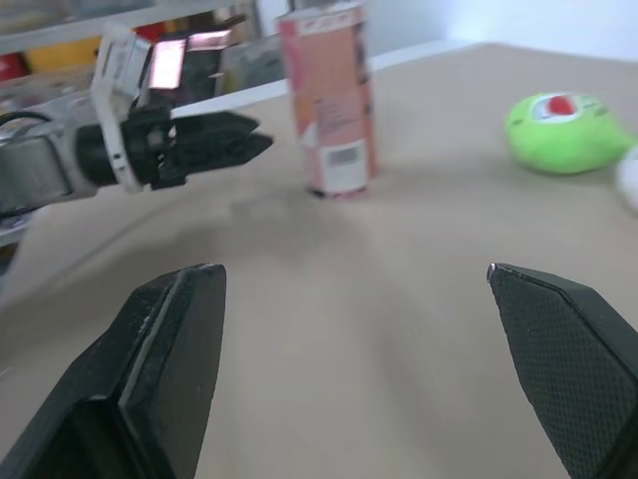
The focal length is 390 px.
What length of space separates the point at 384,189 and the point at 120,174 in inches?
8.66

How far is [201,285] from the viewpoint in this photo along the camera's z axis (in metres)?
0.080

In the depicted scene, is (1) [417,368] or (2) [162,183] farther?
(2) [162,183]

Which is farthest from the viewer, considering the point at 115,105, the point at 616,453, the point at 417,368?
the point at 115,105

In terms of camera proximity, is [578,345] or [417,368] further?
[417,368]

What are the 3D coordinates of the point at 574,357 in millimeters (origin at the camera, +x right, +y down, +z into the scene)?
(45, 21, 69)

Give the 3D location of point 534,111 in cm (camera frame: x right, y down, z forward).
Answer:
(17.4, -10.7, 31.8)

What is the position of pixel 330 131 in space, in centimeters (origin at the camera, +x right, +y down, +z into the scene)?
(0.7, -9.0, 32.2)

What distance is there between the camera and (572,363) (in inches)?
2.73

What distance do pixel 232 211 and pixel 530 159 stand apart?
0.870ft

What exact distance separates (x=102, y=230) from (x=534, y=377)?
396 millimetres

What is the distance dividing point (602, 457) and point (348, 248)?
0.238 m

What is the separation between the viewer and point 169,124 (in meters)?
0.298

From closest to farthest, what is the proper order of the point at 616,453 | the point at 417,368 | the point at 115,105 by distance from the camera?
1. the point at 616,453
2. the point at 417,368
3. the point at 115,105

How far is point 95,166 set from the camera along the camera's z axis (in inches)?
11.67

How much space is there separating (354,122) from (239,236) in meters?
0.135

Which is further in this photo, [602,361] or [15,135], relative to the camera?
[15,135]

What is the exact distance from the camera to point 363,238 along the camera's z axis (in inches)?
12.03

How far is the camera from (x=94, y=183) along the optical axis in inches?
12.01

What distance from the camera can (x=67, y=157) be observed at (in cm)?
29.0

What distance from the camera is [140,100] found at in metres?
0.298

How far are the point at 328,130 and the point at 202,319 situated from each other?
10.48 inches

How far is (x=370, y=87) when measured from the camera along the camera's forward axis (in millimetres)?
321
